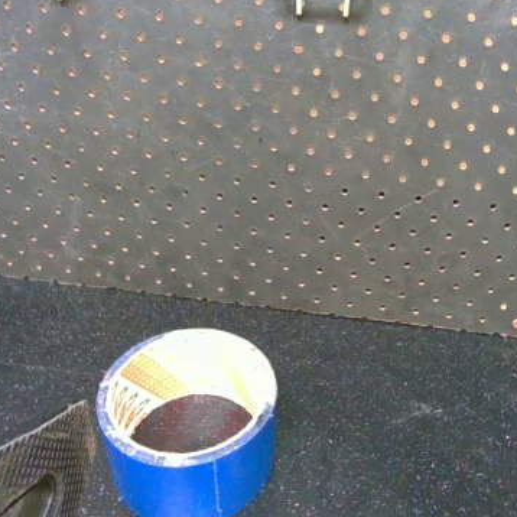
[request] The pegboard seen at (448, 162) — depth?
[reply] 0.317 m
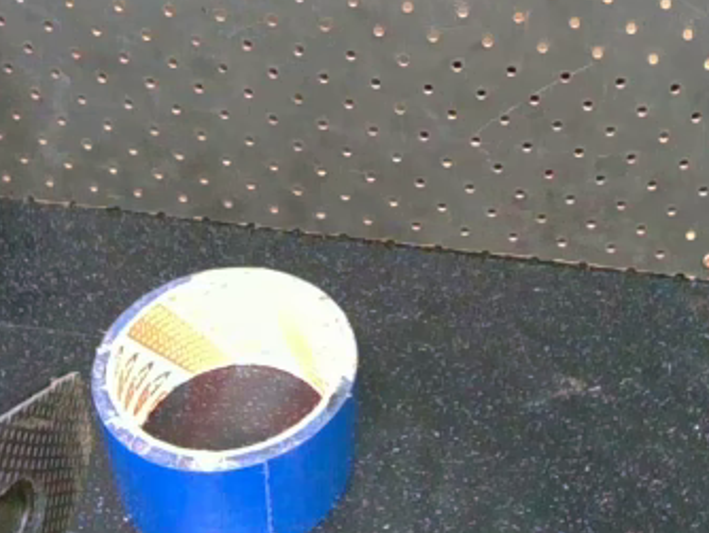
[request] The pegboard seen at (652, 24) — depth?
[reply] 0.315 m
